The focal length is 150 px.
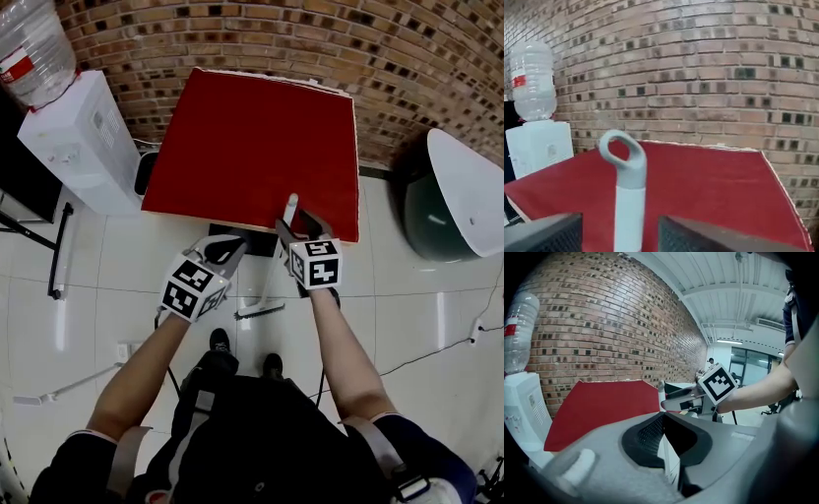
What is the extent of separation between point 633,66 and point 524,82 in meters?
0.549

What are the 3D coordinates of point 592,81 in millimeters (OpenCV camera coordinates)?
(-378, -263, 805)

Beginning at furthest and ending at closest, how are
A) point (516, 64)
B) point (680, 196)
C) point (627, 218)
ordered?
1. point (516, 64)
2. point (680, 196)
3. point (627, 218)

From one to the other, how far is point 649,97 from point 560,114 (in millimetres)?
633

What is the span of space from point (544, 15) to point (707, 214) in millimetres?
1443

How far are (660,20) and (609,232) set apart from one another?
2.699ft

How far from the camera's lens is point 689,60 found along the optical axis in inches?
26.88

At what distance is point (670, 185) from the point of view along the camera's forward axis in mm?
331

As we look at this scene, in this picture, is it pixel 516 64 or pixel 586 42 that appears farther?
pixel 586 42

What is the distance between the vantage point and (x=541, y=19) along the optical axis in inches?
32.19

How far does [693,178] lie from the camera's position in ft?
1.181

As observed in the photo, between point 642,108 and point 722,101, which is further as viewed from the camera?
point 642,108

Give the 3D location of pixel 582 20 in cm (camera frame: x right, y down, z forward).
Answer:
(-43.0, -64.6, 75.5)

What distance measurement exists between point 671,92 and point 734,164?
0.417 m

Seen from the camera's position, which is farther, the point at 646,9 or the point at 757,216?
the point at 646,9

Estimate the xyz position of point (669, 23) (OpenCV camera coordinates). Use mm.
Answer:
(57, -476, 671)

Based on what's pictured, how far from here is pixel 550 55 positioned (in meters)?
0.667

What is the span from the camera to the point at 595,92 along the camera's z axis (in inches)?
32.08

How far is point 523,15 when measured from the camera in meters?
0.853

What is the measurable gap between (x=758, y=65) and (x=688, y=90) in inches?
12.53

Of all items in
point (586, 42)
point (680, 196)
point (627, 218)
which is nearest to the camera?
point (627, 218)

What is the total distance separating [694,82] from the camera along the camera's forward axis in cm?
69.5

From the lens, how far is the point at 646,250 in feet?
0.522
